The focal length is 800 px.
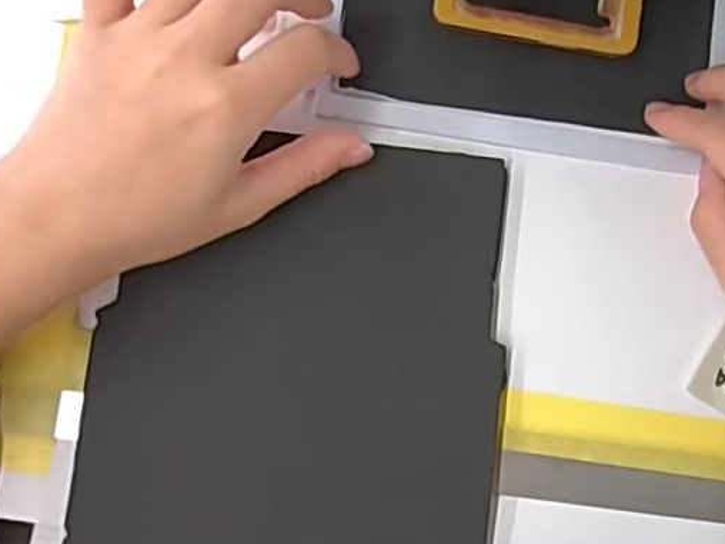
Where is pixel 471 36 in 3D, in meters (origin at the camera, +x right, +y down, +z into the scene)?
(0.046, -0.096, 0.330)

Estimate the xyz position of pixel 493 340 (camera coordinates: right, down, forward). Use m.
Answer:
(0.053, 0.028, 0.318)

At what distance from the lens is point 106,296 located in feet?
1.098

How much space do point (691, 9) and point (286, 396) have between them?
0.760ft

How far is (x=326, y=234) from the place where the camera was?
12.69 inches

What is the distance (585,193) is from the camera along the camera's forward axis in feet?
1.073

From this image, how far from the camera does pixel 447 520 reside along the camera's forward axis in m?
0.314

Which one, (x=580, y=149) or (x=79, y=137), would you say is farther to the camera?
(x=580, y=149)

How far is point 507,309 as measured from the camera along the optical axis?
32.3 cm

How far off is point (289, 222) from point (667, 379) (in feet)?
0.539

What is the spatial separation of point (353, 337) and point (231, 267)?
0.053 m

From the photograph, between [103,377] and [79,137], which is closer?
[79,137]

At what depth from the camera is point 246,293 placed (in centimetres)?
32.1

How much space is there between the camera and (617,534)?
12.23 inches

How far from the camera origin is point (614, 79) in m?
0.323

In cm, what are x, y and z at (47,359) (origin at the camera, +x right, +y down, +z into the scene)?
(-11.6, 3.4, 33.1)

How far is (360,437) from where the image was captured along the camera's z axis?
323 millimetres

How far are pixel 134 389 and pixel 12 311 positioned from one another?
5.4cm

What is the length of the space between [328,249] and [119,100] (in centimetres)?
9.0

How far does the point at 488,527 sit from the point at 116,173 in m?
0.188

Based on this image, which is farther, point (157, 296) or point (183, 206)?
point (157, 296)
